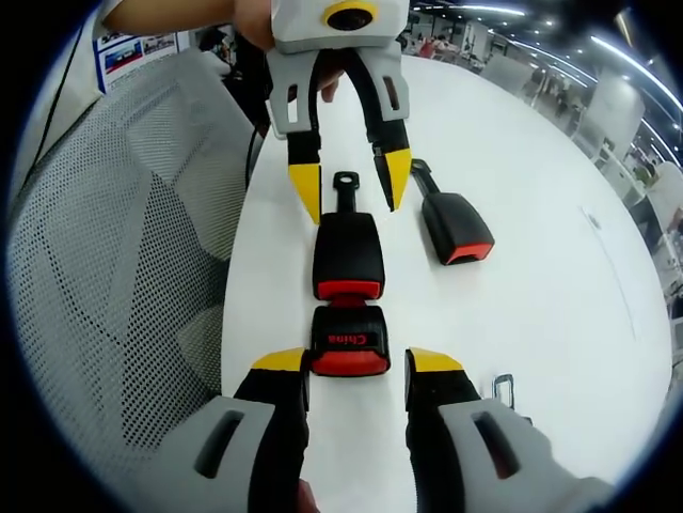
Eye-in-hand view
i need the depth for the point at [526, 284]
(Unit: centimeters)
It's about 18.9 cm away.
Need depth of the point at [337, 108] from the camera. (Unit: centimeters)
Close to 37.9 cm.
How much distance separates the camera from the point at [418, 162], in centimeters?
Maybe 25.5 cm.
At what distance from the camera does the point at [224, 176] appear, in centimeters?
23.5 cm from the camera.
